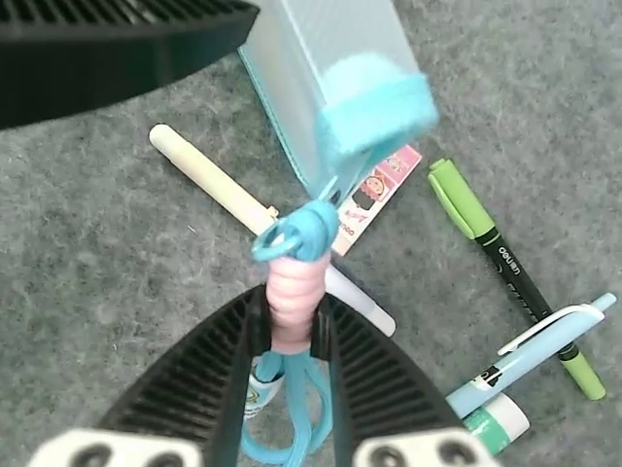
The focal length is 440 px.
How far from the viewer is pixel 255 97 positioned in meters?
0.212

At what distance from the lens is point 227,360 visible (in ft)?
0.332

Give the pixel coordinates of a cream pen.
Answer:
(209, 179)

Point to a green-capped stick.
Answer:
(491, 423)

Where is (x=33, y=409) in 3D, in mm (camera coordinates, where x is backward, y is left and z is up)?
(-196, 128, -78)

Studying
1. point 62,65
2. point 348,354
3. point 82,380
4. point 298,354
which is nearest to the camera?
point 62,65

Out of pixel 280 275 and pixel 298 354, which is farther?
pixel 298 354

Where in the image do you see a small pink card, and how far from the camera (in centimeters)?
(374, 195), 20.5 centimeters

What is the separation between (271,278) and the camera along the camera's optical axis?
126mm

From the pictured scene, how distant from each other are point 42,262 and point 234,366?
14.7 cm

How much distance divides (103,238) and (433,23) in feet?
0.637

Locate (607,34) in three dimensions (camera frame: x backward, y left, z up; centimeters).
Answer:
(-23.7, -15.6, 10.8)

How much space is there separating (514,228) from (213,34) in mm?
178

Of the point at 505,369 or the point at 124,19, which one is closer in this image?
the point at 124,19

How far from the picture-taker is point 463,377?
0.215 m

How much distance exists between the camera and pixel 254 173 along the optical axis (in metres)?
0.210

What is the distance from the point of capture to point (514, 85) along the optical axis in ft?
0.748

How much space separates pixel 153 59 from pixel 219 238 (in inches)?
4.82

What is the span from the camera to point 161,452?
0.073 m

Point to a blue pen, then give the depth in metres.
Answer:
(535,341), 0.206 metres

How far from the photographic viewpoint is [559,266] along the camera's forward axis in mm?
223

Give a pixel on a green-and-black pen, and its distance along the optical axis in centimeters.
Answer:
(505, 264), 21.2 centimeters
